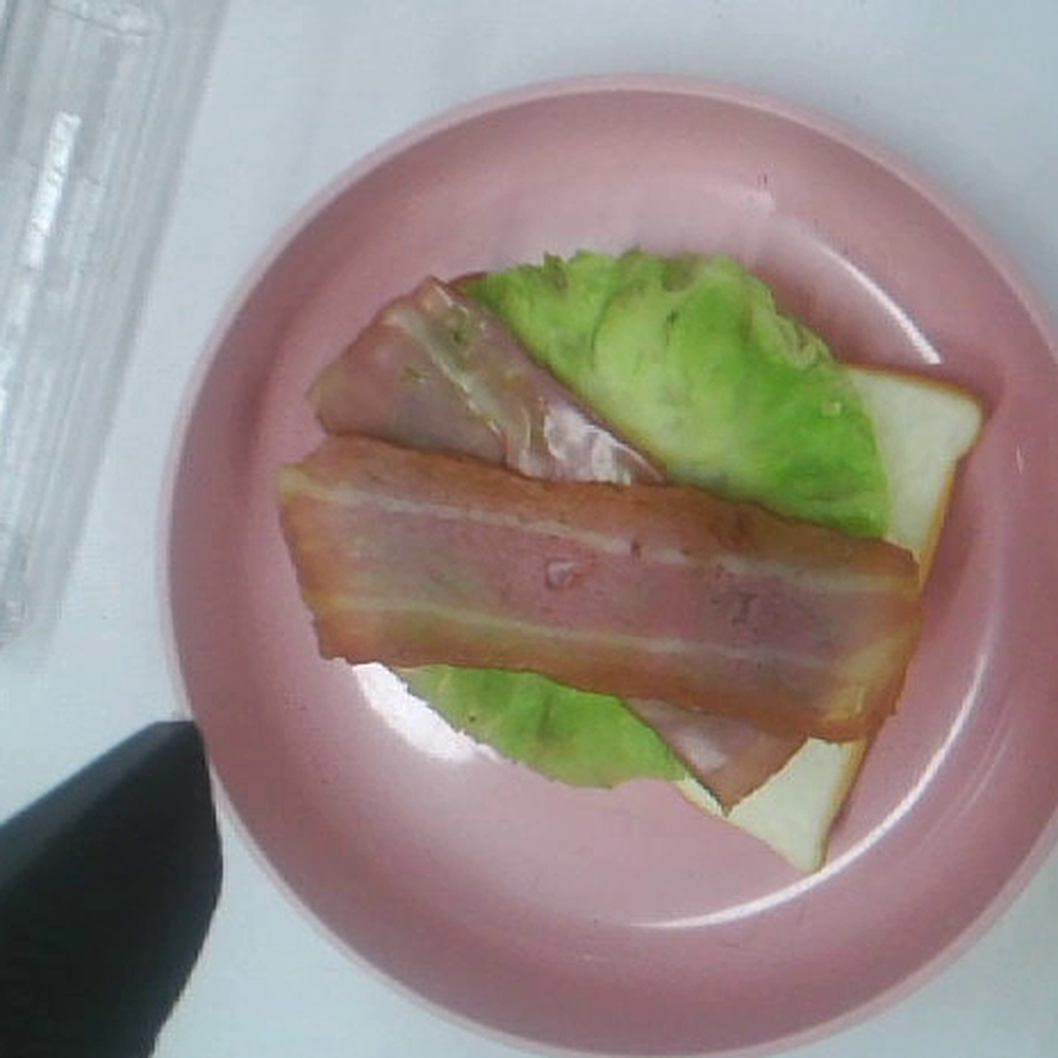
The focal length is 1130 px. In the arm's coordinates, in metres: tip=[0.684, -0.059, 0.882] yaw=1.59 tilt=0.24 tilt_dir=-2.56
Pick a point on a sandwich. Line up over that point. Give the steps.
Sandwich: at (601, 499)
Spot straight below the gripper: (687, 551)
Gap right in the image: about -0.019 m
Gap up in the image: about 0.009 m
Image right, in the arm's axes = (cos(yaw), sin(yaw)) = (cos(1.59), sin(1.59)) = (-0.019, 1.000)
Image up, in the arm's axes = (-sin(yaw), cos(yaw)) = (-1.000, -0.019)
Move = gap right * image right + gap up * image up = -0.019 * (-0.019, 1.000) + 0.009 * (-1.000, -0.019) = (-0.009, -0.019) m
Goal = tip + move = (0.684, -0.059) + (-0.009, -0.019) = (0.675, -0.078) m
Distance to move = sqrt((-0.009)^2 + (-0.019)^2) = 0.021 m
Lined up to begin with (within 0.02 m)? 0.021 >= 0.02, so no
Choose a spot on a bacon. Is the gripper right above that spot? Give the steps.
Bacon: at (688, 597)
Spot straight below the gripper: (687, 551)
Gap right in the image: about 0.000 m
Gap up in the image: about -0.009 m
Image right, in the arm's axes = (cos(yaw), sin(yaw)) = (cos(1.59), sin(1.59)) = (-0.019, 1.000)
Image up, in the arm's axes = (-sin(yaw), cos(yaw)) = (-1.000, -0.019)
Move = gap right * image right + gap up * image up = 0.000 * (-0.019, 1.000) + (-0.009) * (-1.000, -0.019) = (0.009, 0.000) m
Goal = tip + move = (0.684, -0.059) + (0.009, 0.000) = (0.693, -0.059) m
Distance to move = sqrt(0.009^2 + 0.000^2) = 0.009 m
Lined up (within 0.02 m)? 0.009 < 0.02, so yes
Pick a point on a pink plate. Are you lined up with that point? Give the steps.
Pink plate: at (572, 920)
Spot straight below the gripper: (687, 551)
Gap right in the image: about -0.027 m
Gap up in the image: about -0.097 m
Image right, in the arm's axes = (cos(yaw), sin(yaw)) = (cos(1.59), sin(1.59)) = (-0.019, 1.000)
Image up, in the arm's axes = (-sin(yaw), cos(yaw)) = (-1.000, -0.019)
Move = gap right * image right + gap up * image up = -0.027 * (-0.019, 1.000) + (-0.097) * (-1.000, -0.019) = (0.098, -0.025) m
Goal = tip + move = (0.684, -0.059) + (0.098, -0.025) = (0.782, -0.084) m
Distance to move = sqrt(0.098^2 + (-0.025)^2) = 0.101 m
Lined up (within 0.02 m)? 0.101 >= 0.02, so no
